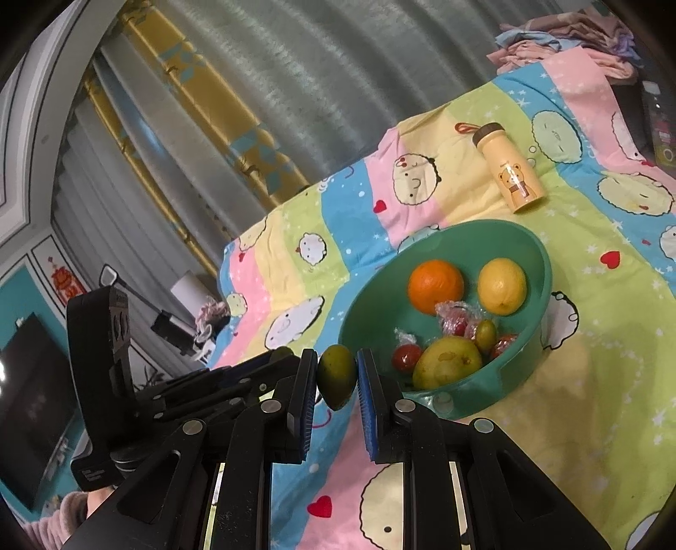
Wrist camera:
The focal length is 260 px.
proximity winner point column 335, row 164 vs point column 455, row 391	point column 455, row 391
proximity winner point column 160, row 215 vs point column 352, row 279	point column 352, row 279
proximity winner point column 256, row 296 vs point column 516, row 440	point column 516, row 440
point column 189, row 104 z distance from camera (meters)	0.785
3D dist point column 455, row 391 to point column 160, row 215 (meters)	1.564
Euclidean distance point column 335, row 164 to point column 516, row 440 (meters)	0.928
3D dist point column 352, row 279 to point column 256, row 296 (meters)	0.318
